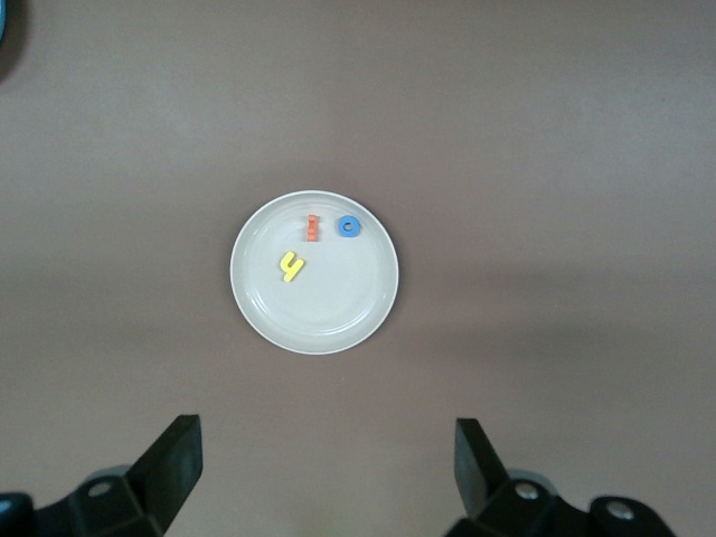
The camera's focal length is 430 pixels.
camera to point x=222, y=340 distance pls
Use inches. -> 21.9 inches.
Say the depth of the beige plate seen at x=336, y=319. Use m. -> 0.542 meters.
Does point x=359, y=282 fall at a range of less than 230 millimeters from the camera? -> No.
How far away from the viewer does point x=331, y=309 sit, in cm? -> 53.9 centimeters.
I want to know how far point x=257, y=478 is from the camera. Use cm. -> 59.9 centimeters.
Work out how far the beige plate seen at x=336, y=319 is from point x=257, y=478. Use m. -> 0.261 meters.
